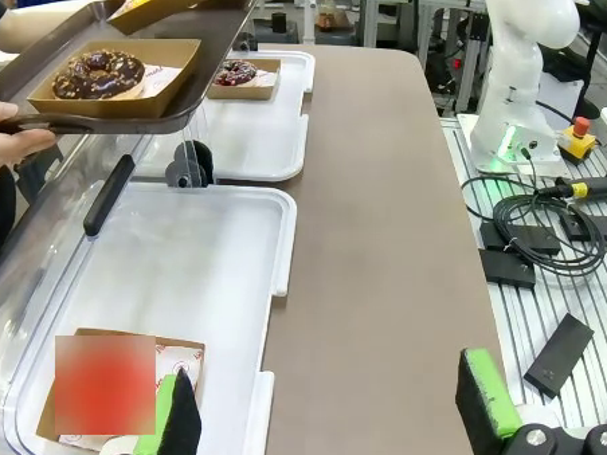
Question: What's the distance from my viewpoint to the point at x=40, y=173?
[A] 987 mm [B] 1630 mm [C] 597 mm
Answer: B

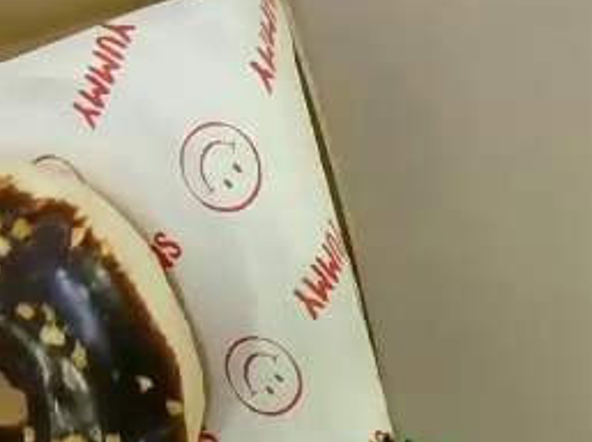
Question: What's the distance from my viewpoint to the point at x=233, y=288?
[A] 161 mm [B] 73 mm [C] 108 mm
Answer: A

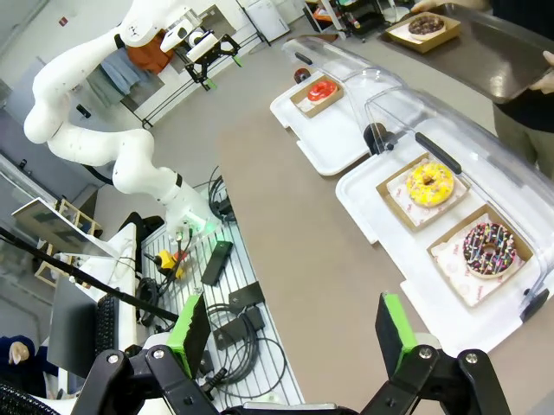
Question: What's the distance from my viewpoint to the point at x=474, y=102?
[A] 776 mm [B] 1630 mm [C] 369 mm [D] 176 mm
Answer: B

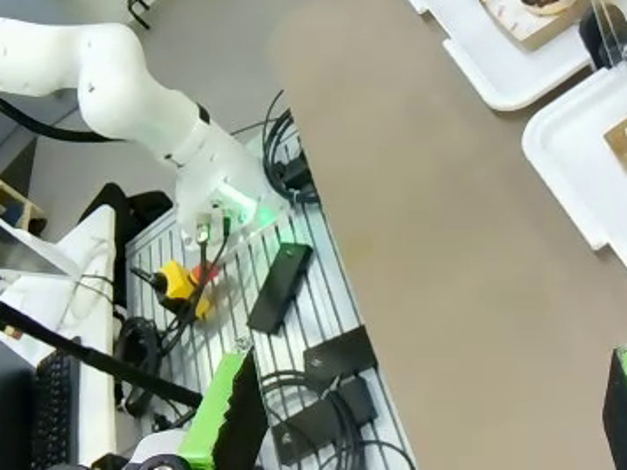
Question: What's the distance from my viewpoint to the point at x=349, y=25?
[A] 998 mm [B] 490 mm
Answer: A

